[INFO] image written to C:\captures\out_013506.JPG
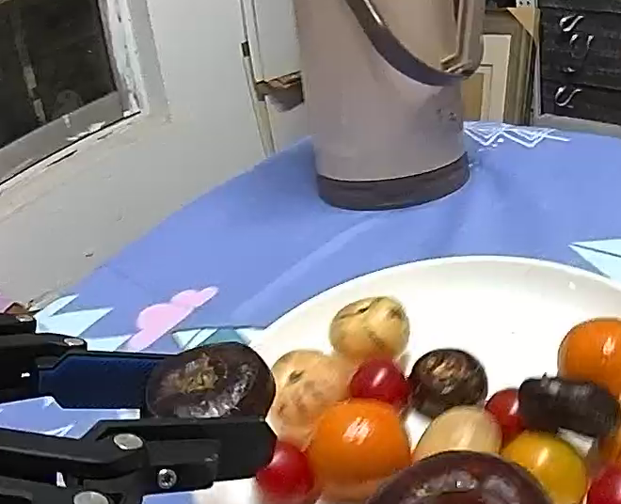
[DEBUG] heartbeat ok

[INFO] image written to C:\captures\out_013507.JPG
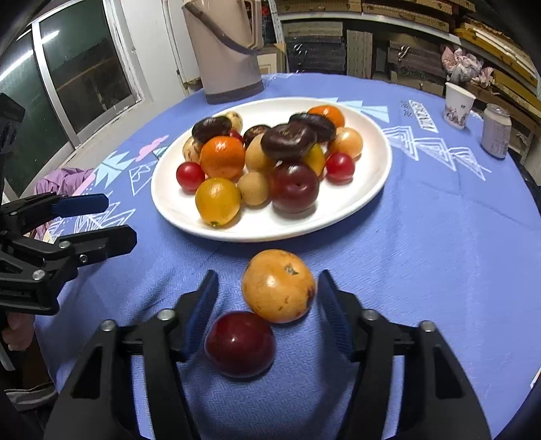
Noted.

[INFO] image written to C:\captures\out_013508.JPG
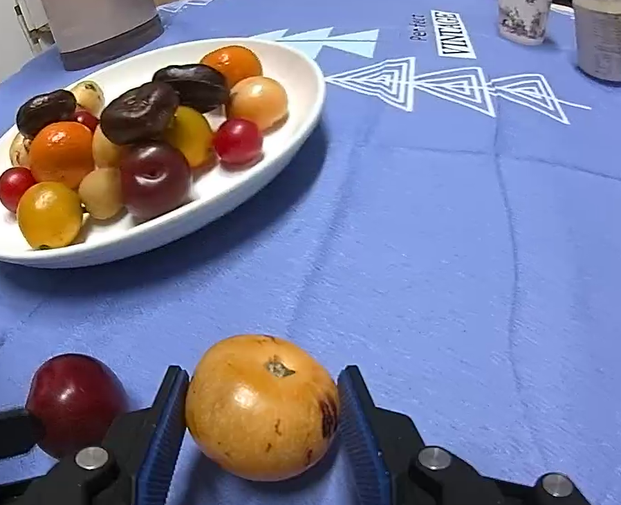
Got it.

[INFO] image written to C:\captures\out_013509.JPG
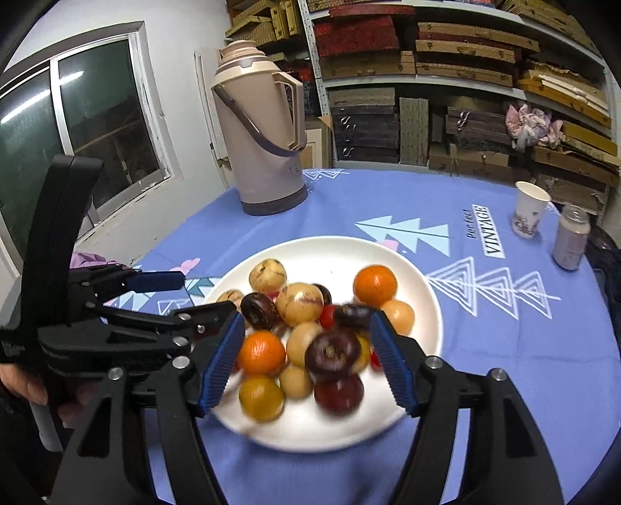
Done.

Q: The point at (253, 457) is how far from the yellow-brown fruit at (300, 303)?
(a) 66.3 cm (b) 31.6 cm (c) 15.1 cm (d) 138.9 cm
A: c
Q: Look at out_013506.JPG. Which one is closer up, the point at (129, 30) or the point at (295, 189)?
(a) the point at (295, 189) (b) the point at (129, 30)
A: a
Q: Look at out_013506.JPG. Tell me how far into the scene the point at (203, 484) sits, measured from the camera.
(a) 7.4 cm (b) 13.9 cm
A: b
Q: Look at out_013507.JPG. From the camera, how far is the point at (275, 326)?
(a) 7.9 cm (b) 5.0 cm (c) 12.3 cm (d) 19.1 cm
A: c
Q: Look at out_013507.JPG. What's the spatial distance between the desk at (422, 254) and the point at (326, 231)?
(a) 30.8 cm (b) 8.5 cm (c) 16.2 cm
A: b
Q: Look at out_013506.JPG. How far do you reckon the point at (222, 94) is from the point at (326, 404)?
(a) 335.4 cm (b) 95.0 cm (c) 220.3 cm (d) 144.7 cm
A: d
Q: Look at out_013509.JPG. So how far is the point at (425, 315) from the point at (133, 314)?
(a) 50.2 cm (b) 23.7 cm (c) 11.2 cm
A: b
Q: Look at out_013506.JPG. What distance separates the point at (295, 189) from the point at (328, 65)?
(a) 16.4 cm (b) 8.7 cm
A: a
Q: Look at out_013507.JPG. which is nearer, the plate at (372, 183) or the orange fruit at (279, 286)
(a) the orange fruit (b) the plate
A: a
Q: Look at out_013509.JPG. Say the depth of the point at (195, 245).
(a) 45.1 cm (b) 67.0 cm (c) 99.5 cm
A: a
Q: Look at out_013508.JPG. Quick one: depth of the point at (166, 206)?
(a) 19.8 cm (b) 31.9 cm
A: a
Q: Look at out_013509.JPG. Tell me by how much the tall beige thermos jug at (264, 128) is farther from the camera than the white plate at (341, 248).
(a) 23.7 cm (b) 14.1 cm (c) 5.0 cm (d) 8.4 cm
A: d
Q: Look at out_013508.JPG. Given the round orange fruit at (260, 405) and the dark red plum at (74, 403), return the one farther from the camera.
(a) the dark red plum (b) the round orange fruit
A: a
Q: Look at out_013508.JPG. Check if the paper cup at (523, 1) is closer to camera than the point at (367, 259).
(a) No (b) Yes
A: a
